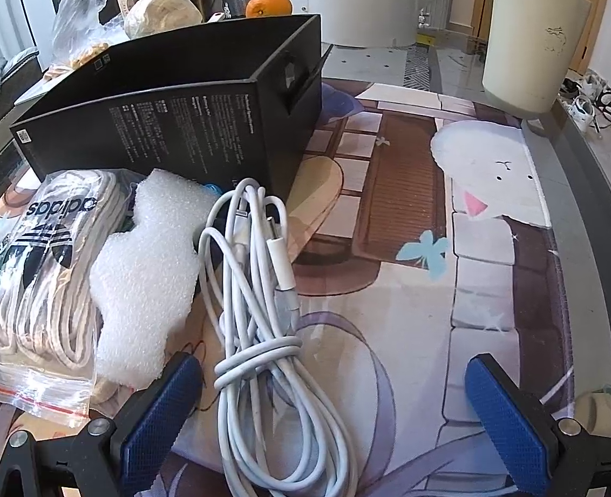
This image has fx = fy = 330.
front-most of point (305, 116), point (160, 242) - Point (160, 242).
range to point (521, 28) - 0.171 m.
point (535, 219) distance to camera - 0.154 m.
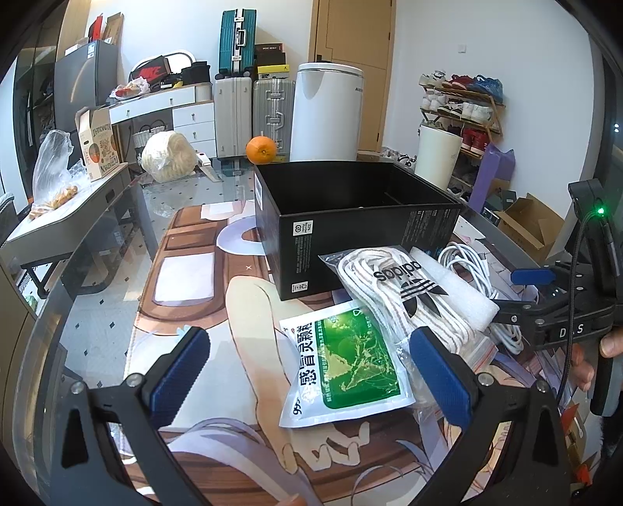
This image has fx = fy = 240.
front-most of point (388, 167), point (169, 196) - Point (388, 167).
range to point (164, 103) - 1.294 m.
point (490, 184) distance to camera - 1.097 m.
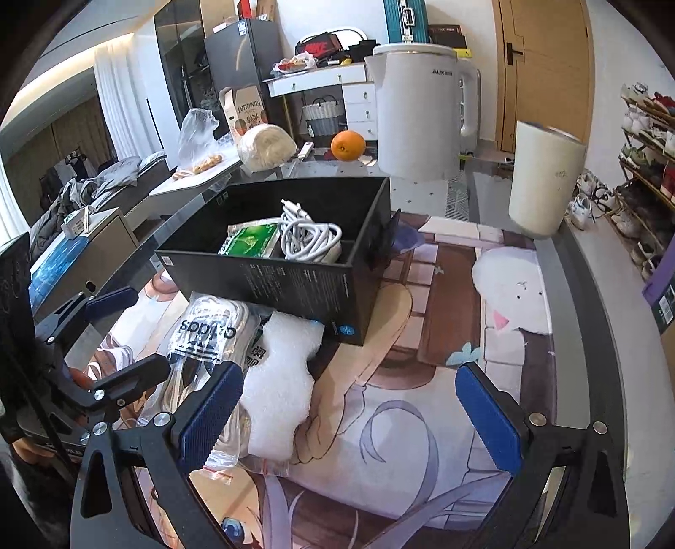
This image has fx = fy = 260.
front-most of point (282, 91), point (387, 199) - Point (387, 199).
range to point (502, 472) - 0.105 m.
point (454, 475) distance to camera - 0.111 m.
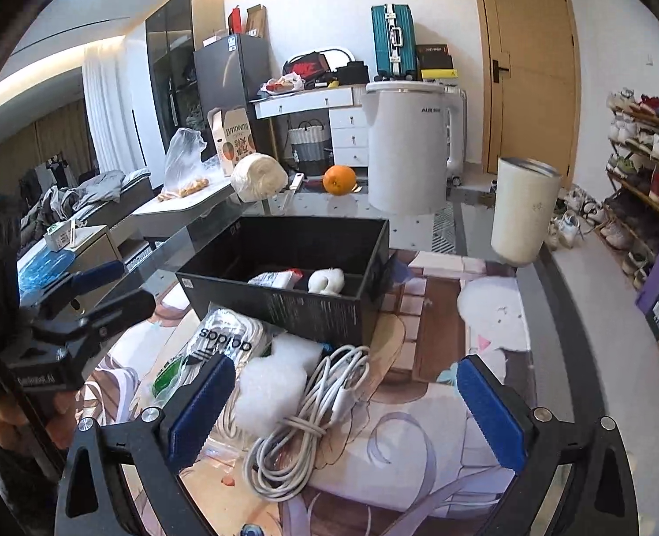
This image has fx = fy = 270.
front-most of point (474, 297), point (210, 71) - Point (474, 297).
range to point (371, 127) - 0.395 m.
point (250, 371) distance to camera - 0.158 m.
